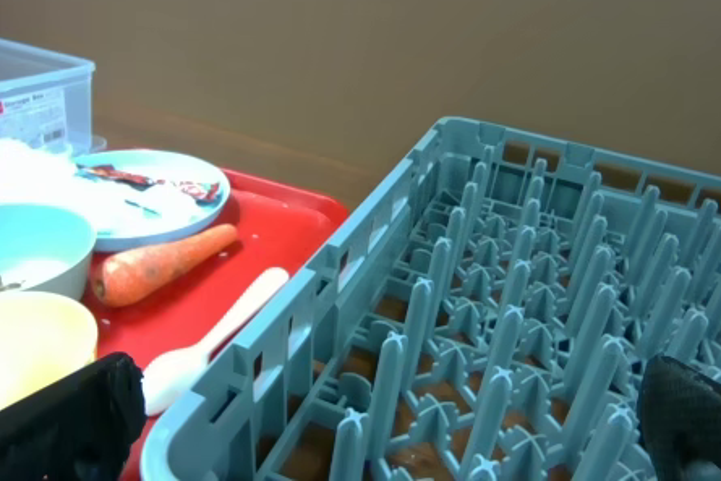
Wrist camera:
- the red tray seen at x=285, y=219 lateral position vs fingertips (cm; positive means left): 11
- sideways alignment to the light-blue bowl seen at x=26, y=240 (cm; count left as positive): 28
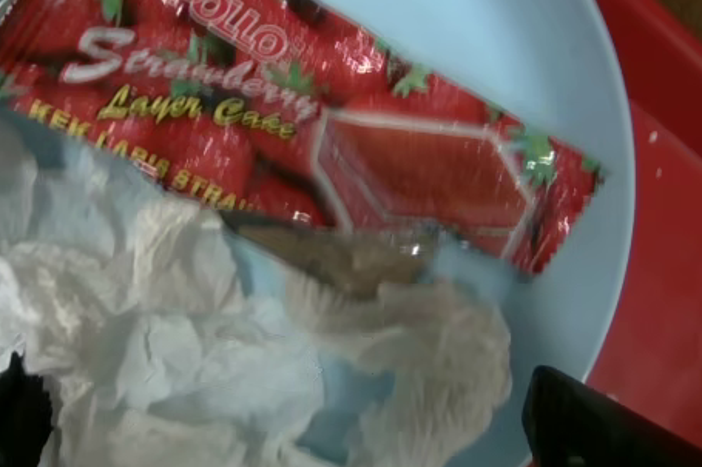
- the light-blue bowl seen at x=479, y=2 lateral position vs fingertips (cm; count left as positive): -5
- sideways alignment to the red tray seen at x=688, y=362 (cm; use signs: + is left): -13
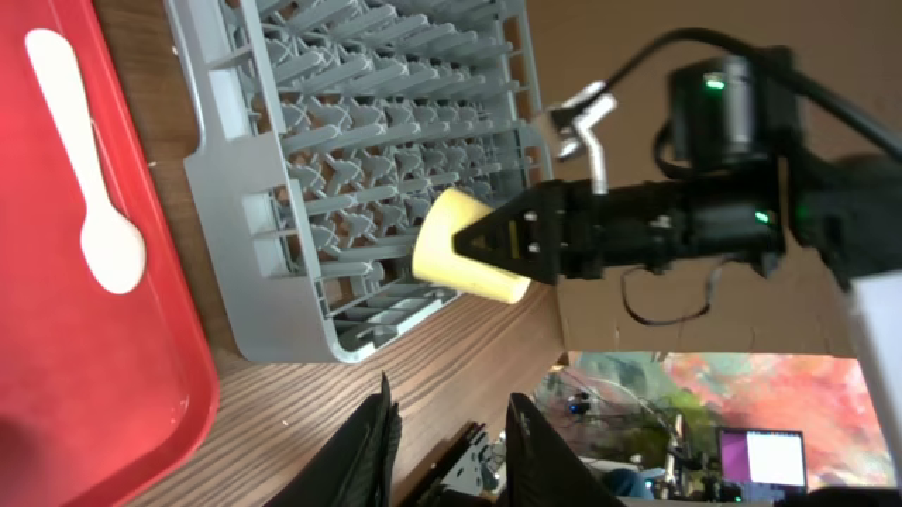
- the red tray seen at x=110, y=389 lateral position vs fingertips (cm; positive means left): 21
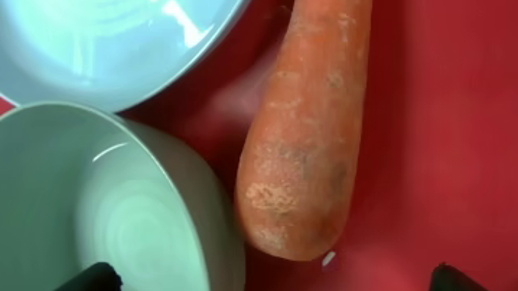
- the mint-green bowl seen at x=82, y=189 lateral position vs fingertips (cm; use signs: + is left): 8
